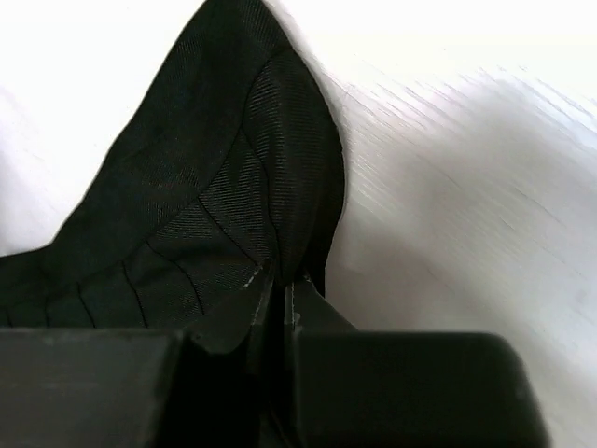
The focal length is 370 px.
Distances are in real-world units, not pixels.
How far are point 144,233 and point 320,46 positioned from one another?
124 mm

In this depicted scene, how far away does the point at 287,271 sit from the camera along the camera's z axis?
0.136 m

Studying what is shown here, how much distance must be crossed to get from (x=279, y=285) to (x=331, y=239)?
0.098 ft

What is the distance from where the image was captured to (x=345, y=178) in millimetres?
141

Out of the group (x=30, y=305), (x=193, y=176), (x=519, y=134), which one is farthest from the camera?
(x=30, y=305)

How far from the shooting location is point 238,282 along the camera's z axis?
16.4 centimetres

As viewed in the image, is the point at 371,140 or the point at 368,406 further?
the point at 371,140

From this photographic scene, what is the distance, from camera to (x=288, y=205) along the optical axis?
0.136 metres

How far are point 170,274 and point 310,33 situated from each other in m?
0.129

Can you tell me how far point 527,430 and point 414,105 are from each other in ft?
0.363

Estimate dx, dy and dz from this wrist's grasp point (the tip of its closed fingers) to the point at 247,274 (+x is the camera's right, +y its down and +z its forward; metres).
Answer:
(-0.016, 0.003, 0.011)

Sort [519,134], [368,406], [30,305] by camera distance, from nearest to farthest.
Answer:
[368,406] < [519,134] < [30,305]

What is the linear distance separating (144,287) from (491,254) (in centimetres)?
16.9

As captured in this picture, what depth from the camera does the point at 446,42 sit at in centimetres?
11.2

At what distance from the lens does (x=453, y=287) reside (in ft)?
0.447

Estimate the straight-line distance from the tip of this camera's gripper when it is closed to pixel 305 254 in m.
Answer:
0.014

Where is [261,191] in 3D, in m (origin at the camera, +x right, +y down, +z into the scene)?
(-0.014, -0.015, 0.142)

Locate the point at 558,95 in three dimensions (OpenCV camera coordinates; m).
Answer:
(0.075, -0.039, 0.105)

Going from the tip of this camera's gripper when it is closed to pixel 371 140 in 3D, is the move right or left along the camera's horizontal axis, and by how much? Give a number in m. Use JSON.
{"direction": "right", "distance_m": 0.033}

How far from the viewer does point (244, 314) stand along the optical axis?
90 millimetres

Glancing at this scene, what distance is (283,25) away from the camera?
0.130 meters

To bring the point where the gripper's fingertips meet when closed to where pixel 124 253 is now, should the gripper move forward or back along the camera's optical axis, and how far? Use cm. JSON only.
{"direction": "forward", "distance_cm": 5.2}

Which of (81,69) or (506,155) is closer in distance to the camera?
(506,155)

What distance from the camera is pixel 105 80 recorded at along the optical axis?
0.177 m

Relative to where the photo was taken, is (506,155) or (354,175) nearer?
(506,155)

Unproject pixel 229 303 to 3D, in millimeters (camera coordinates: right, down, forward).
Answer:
(-18, 20, 98)

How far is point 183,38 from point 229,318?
0.390 ft
